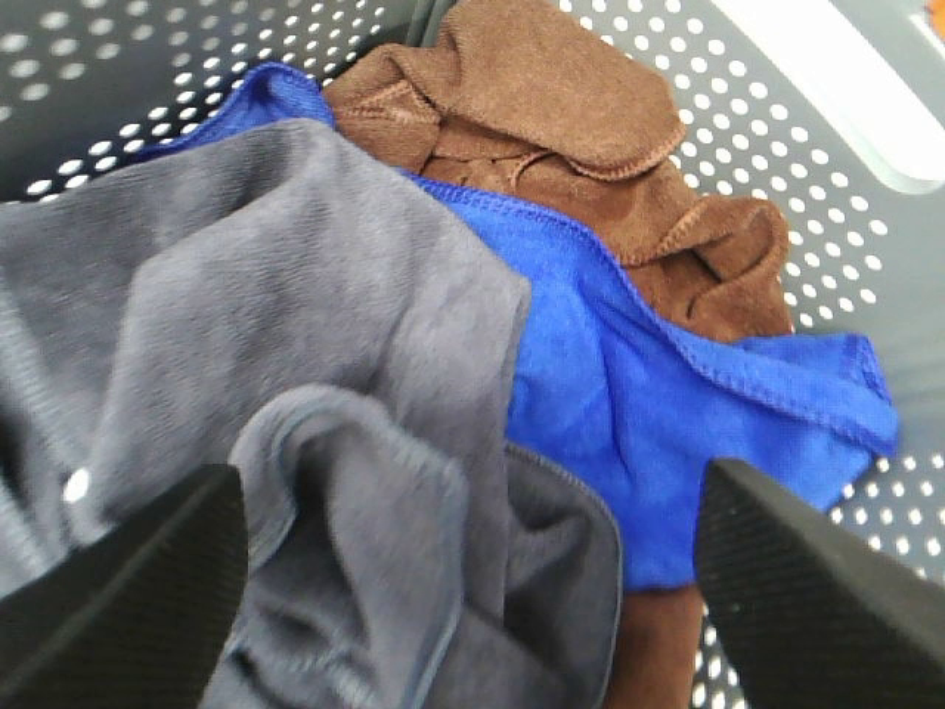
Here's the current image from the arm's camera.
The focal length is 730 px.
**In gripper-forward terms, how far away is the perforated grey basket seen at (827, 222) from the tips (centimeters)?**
The perforated grey basket seen at (827, 222): 15.8 centimeters.

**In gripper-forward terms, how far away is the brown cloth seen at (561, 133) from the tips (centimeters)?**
The brown cloth seen at (561, 133): 17.9 centimeters.

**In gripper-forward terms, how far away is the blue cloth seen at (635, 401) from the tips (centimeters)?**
The blue cloth seen at (635, 401): 14.1 centimeters.

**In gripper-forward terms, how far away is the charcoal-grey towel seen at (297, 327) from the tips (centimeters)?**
The charcoal-grey towel seen at (297, 327): 9.7 centimeters.

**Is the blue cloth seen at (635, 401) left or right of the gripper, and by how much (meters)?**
Maybe 0.064 meters to the right.

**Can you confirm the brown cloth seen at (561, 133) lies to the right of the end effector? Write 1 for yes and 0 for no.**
1

